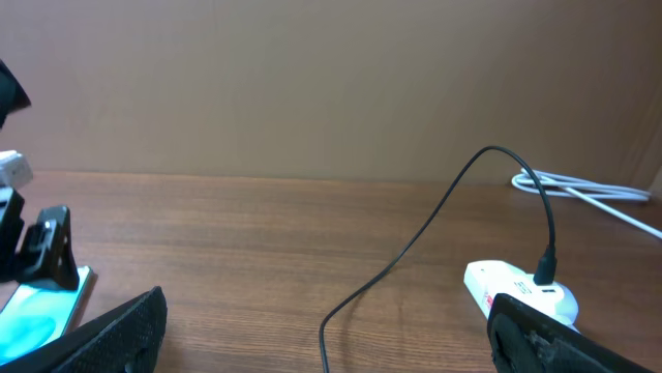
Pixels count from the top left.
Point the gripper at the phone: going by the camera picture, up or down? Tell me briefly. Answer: Should be down.
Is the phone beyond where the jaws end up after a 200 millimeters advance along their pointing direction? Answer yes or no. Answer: no
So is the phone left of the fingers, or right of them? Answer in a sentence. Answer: The answer is left.
